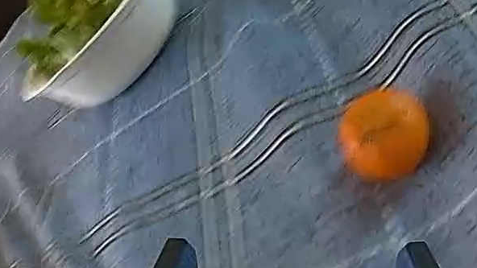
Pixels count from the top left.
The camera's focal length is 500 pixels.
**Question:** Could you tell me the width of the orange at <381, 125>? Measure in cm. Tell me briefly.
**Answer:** The width of the orange at <381, 125> is 3.5 cm.

